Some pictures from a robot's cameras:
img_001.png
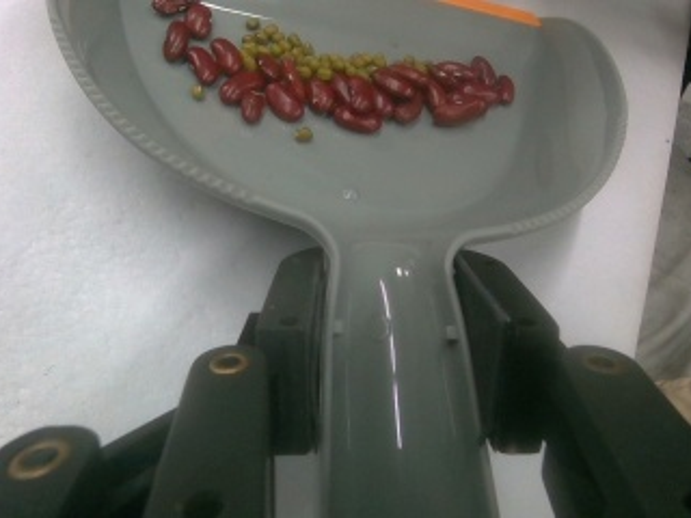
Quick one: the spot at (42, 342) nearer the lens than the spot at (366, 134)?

Yes

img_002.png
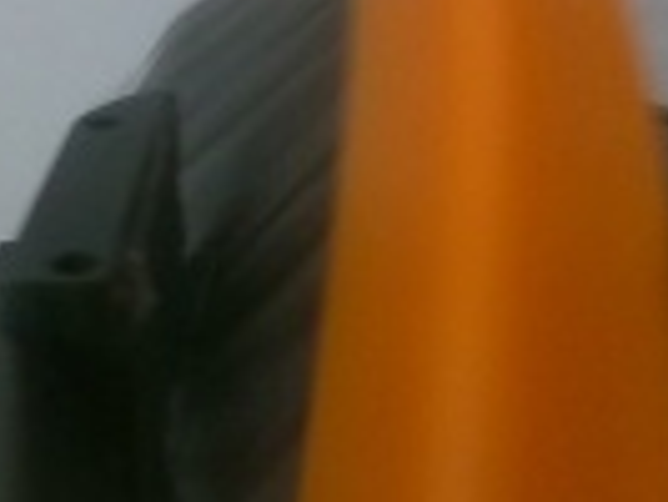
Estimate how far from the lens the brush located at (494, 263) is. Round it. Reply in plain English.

Depth: 3 inches.

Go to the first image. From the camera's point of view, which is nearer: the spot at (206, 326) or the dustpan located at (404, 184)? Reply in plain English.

Closer: the spot at (206, 326)

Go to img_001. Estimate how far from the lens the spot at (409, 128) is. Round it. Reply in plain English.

It's roughly 7 inches from the lens.

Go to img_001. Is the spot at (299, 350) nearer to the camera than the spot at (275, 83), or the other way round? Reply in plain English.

That would be the spot at (299, 350).

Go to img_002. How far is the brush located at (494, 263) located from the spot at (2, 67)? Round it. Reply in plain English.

Roughly 5 inches.

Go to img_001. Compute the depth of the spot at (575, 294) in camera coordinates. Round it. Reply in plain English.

Roughly 6 inches from the viewpoint.

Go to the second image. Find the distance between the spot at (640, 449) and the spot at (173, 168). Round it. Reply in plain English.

Straight line: 2 inches.

